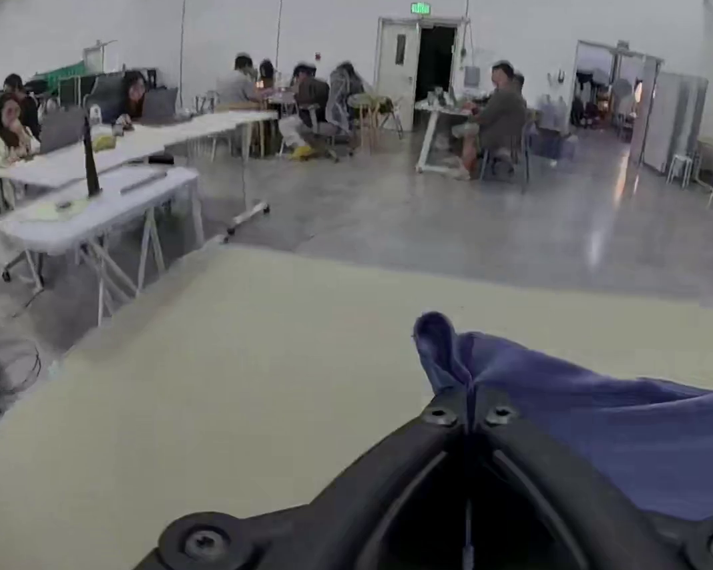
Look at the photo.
pixel [494, 47] camera range: 5.2 m
pixel [523, 37] range from camera: 4.9 m
pixel [683, 290] vs pixel [673, 217] farther: pixel [673, 217]
pixel [332, 195] distance from lens: 3.3 m
greater camera distance (pixel [264, 484], pixel [351, 225]): pixel [351, 225]
spatial distance pixel [494, 47] to pixel [351, 225]: 4.8 m
range pixel [683, 290] to pixel [673, 217]: 1.8 m
distance from pixel [523, 37] to pixel [264, 484]: 6.8 m
